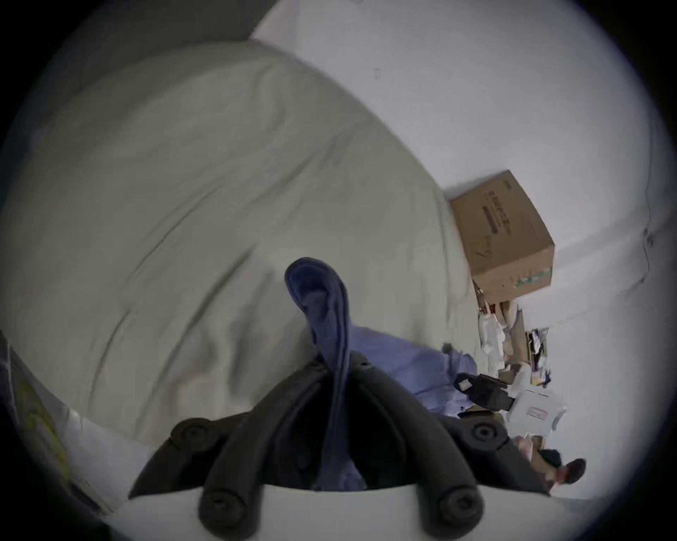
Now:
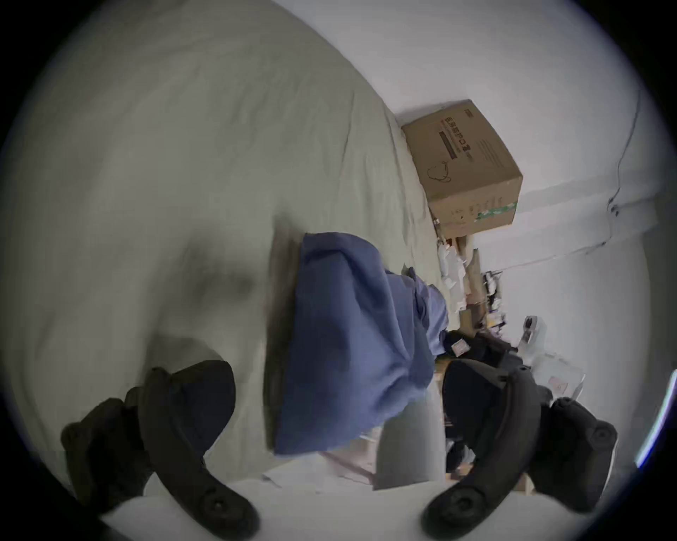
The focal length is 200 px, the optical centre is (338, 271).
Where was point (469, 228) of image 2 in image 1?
[511, 294]
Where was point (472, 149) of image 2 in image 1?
[511, 222]
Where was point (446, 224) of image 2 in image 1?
[489, 292]
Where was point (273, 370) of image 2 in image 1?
hidden
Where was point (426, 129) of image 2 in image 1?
[472, 203]
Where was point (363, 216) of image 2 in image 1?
[419, 315]
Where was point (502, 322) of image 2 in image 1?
[547, 380]
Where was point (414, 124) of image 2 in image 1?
[461, 199]
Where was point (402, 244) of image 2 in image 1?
[444, 327]
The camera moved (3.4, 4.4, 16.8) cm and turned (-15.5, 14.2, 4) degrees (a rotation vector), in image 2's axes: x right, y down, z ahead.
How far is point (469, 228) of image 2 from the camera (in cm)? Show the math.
In image 1: (511, 294)
Lens distortion: too large to triangulate
Depth ≈ 105.5 cm
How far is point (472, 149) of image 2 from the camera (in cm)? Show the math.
In image 1: (511, 222)
Lens distortion: too large to triangulate
Depth ≈ 71.5 cm
